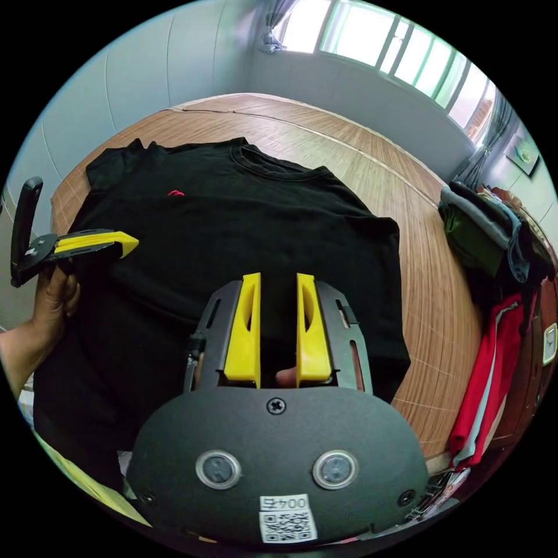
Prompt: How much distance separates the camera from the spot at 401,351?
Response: The spot at 401,351 sits about 264 mm away.

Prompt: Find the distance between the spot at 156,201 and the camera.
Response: It's roughly 329 mm from the lens.

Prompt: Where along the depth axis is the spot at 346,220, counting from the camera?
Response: It's about 407 mm away.

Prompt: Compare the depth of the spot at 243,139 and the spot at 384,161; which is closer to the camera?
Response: That's the spot at 243,139.

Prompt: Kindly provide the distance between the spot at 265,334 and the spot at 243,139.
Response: Just about 678 mm.

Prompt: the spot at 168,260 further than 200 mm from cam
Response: Yes

